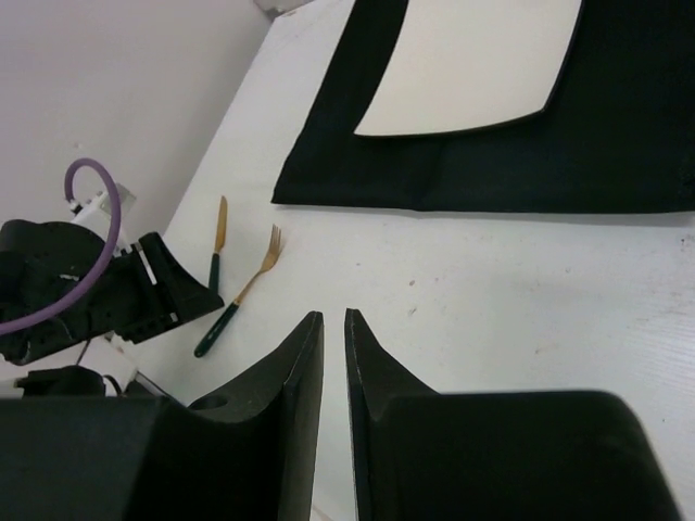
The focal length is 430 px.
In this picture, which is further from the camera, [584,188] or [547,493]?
[584,188]

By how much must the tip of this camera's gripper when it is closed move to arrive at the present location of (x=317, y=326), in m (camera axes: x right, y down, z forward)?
(-0.005, 0.000, -0.017)

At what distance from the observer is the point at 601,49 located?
1.161 feet

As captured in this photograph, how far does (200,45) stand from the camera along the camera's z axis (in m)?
0.82

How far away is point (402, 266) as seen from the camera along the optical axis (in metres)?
0.40

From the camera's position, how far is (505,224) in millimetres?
355

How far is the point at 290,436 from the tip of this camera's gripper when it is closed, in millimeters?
73

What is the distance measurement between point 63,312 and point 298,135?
1.131 feet

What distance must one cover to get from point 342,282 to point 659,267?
0.871 feet

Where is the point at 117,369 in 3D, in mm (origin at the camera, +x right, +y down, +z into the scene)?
(-340, 155, 624)

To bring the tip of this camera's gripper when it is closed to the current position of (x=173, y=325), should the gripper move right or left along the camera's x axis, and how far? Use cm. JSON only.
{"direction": "left", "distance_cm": 17.1}

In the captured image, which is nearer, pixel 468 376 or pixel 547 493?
pixel 547 493

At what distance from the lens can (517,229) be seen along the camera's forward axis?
346 millimetres

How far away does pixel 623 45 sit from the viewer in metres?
0.34

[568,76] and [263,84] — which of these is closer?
[568,76]

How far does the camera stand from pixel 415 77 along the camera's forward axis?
475 millimetres

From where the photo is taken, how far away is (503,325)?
32.2 centimetres

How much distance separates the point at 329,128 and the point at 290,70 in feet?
0.82

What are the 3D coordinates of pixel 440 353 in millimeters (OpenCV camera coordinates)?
(73, 72, 344)

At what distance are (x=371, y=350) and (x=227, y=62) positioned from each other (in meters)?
0.91

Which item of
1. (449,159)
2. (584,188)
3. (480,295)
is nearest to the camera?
(584,188)

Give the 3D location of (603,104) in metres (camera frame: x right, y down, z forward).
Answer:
(0.197, -0.124, 0.331)

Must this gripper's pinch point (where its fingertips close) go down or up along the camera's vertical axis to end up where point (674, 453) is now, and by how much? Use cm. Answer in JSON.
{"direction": "down", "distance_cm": 8.6}

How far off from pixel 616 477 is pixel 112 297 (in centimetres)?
42.0

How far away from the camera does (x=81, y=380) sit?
0.45 meters

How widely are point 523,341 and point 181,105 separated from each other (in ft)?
2.50

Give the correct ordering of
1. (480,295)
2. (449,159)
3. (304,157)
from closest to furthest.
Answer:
(480,295) → (449,159) → (304,157)
